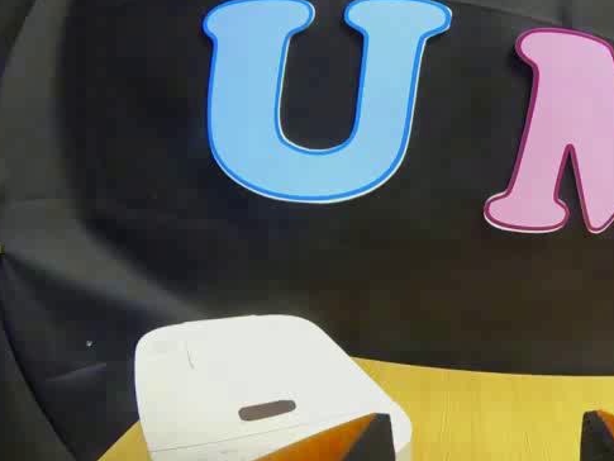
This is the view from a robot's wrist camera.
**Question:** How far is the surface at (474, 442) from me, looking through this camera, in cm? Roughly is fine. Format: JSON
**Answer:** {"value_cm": 47}

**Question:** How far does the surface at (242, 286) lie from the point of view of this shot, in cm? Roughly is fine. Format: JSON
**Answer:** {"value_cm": 68}

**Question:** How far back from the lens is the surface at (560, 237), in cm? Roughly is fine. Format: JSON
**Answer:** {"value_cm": 47}

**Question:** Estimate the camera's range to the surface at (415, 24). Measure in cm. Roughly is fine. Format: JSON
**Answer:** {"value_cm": 43}

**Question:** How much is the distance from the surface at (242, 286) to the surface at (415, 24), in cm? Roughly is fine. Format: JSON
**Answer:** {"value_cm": 51}

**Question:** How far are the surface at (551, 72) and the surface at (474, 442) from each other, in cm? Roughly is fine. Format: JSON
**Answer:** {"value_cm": 58}

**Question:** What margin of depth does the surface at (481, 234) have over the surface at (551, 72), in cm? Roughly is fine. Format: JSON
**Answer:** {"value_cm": 12}

